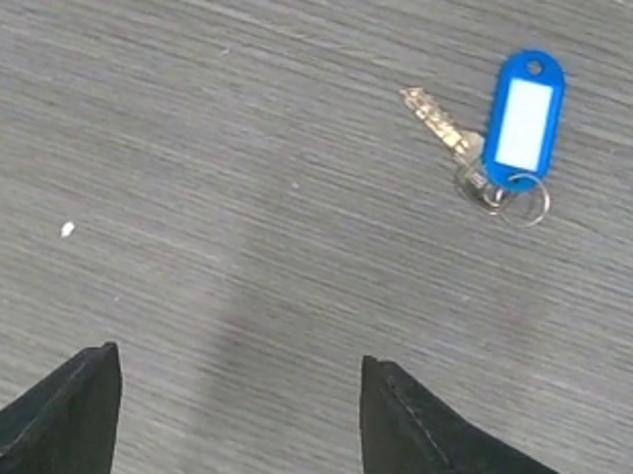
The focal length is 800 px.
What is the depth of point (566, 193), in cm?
26.9
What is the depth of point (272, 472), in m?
0.275
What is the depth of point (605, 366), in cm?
26.7
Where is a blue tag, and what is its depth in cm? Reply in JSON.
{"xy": [529, 86], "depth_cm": 26.8}
